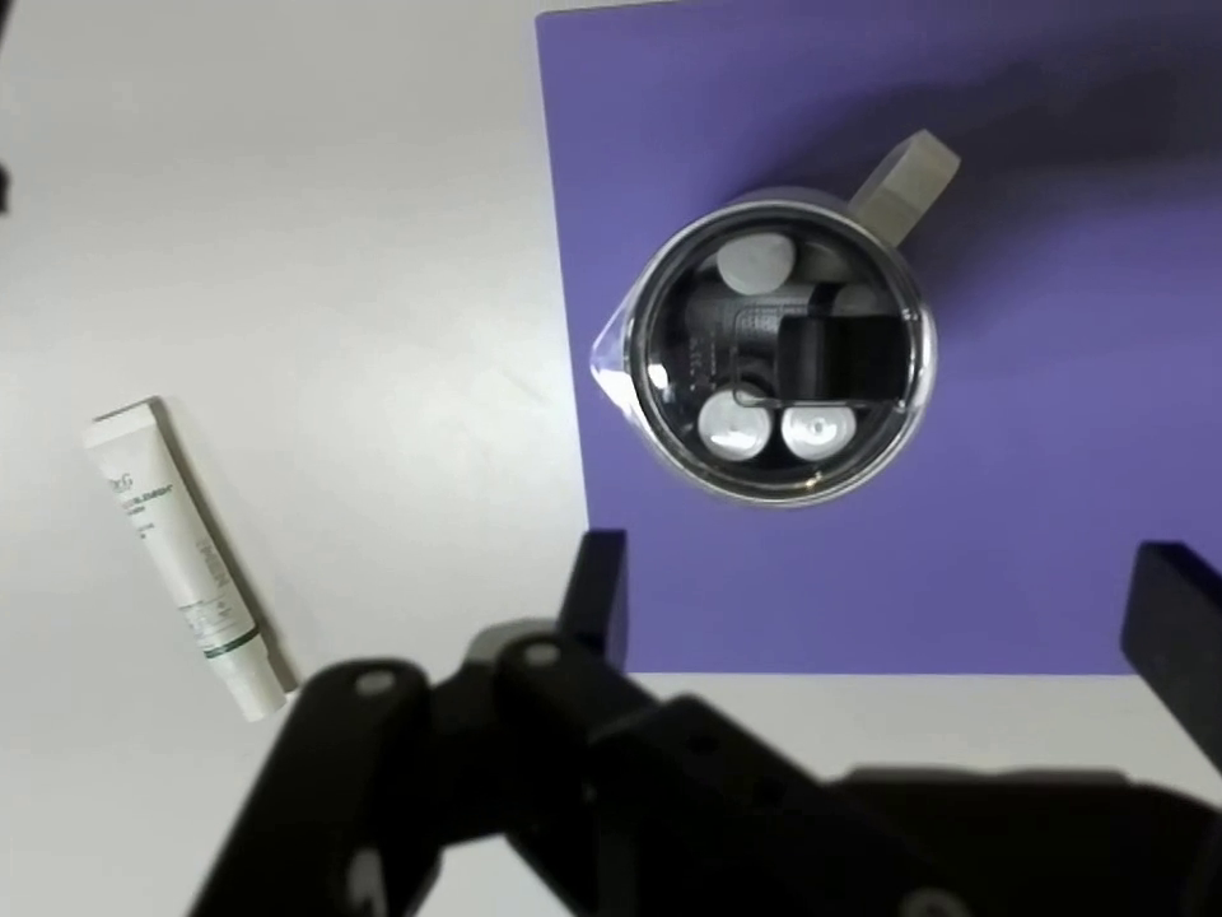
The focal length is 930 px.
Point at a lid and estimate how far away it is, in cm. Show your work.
Pixel: (247, 673)
Opposite edges: (235, 649), (268, 715)
Apparent span = sqrt((268 - 235)^2 + (715 - 649)^2) = 74 px
True span: about 3.3 cm
Distance from the camera = focal length * true span / apparent span = 930 * 3.3 / 74 = 41.5 cm
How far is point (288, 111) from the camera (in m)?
0.342
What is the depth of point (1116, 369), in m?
0.341
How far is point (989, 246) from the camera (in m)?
0.332
